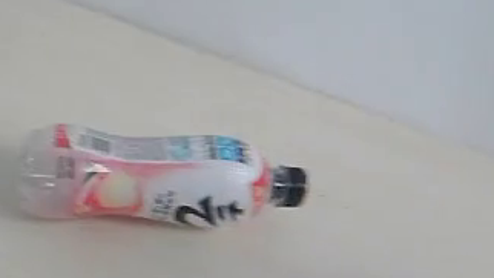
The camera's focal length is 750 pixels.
Check the length of the bottle. Report lengths in mm. Answer: Looks like 207 mm.
Is the bottle small enough across to fit a 140 mm opening? Answer: yep
The black cap at pixel [292, 191] from the bottle at pixel [186, 182], distance, in mm? Answer: Around 87 mm.
Report the depth value at the bottle. Report lengths in mm. Answer: Roughly 521 mm from the viewpoint.
